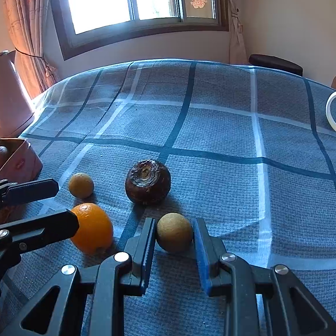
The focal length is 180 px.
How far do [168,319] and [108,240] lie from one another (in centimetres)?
7.1

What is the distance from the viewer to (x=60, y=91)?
1.184 ft

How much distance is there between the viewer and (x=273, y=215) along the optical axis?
122 mm

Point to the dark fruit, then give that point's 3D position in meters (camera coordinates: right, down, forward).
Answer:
(148,182), at (-0.016, 0.011, 0.142)

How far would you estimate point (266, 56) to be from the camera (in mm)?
1469

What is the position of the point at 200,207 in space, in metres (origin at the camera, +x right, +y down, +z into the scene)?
(0.026, 0.032, 0.143)

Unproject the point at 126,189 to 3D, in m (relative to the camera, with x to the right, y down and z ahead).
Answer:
(-0.035, 0.018, 0.148)

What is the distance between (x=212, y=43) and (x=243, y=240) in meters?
2.098

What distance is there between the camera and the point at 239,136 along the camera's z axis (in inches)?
8.02

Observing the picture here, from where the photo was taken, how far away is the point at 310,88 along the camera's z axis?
208 millimetres

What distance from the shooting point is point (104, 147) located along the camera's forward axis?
214mm

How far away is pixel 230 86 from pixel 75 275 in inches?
11.77

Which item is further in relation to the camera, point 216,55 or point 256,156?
point 216,55

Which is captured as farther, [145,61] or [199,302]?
[145,61]

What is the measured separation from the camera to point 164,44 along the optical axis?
50.00 inches

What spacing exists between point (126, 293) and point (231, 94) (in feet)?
0.925

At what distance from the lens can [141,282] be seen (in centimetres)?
6.5

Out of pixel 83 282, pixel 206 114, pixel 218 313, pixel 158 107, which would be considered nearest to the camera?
pixel 83 282
